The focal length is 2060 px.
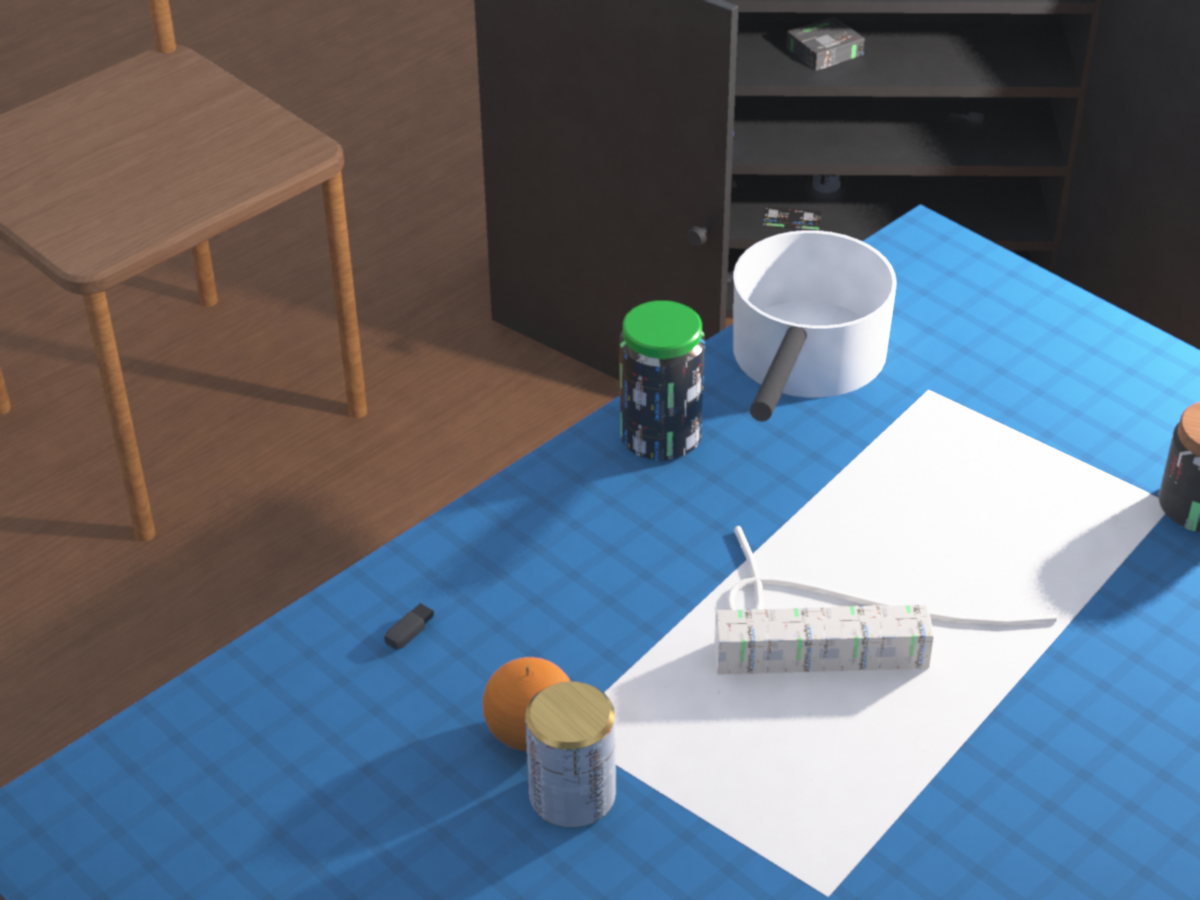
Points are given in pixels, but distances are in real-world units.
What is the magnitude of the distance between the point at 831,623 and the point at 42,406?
1636 millimetres

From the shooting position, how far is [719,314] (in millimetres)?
2913

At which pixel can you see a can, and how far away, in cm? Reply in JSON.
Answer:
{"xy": [571, 753], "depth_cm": 168.1}

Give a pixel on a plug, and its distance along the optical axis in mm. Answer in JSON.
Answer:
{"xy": [408, 627], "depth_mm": 1907}

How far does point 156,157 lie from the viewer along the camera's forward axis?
2777 millimetres

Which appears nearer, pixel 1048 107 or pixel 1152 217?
pixel 1152 217

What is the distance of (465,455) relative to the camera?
9.882ft

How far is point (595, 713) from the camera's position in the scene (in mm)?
1701

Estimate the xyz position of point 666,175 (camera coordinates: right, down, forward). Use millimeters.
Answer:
(91, -376, 2827)

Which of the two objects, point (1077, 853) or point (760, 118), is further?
point (760, 118)

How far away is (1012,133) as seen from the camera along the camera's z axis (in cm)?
311.5

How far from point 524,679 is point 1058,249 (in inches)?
64.91

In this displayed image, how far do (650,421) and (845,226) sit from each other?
1202 millimetres

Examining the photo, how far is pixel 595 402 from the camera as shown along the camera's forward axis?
3.10 meters

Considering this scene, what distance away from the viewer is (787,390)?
2.17 metres

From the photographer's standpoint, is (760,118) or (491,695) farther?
(760,118)

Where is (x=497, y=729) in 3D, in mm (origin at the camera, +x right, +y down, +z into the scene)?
(-88, 241, 1780)

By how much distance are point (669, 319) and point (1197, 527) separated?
0.55 metres

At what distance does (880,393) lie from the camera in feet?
7.14
